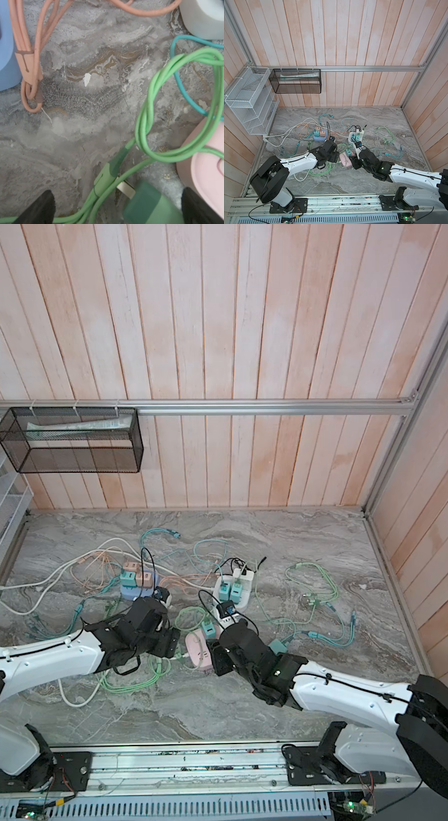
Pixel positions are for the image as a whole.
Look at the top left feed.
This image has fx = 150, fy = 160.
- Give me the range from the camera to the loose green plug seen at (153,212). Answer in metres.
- roughly 0.094 metres
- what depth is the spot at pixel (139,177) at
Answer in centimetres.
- roughly 13.7 centimetres
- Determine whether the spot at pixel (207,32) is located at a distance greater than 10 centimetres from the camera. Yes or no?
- yes
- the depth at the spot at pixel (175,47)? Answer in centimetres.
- roughly 15.7 centimetres
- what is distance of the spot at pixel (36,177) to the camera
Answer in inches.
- roughly 5.4 inches
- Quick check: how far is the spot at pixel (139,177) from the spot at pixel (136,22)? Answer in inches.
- roughly 5.8 inches
